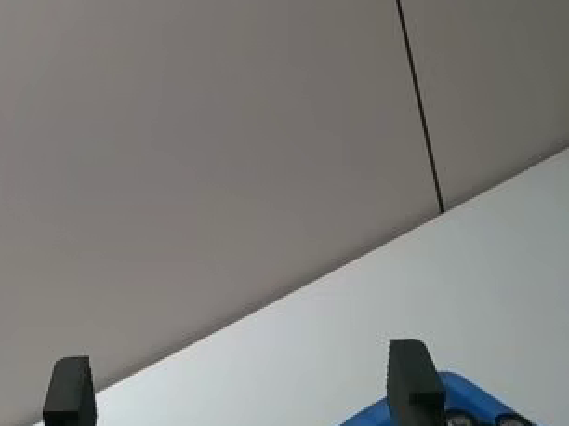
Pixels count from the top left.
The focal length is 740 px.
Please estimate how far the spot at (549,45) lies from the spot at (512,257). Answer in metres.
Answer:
~0.237 m.
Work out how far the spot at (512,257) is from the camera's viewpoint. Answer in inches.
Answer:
~24.4 in.
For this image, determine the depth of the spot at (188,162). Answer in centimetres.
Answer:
~57.7 cm.
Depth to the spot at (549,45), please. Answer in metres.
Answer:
~0.728 m.
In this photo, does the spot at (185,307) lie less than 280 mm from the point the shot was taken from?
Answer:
No.
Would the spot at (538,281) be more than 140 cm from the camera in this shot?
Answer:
No.
